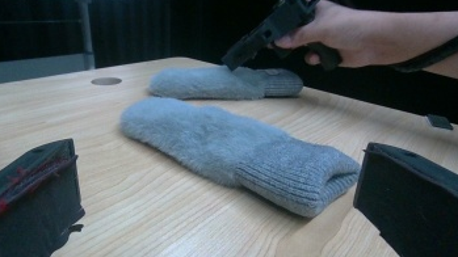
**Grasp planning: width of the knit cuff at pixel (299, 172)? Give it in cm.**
6.8 cm

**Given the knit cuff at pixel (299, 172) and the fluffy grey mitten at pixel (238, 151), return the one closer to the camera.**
The knit cuff

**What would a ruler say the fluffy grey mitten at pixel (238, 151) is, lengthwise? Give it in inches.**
8.4 in

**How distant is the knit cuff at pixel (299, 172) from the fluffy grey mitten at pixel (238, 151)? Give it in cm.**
5.2 cm

